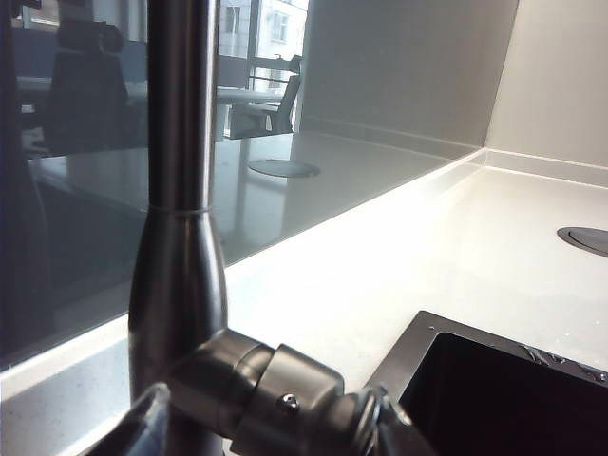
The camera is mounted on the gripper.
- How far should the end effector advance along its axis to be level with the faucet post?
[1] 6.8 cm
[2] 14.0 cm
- 1
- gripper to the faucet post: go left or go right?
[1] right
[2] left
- 2
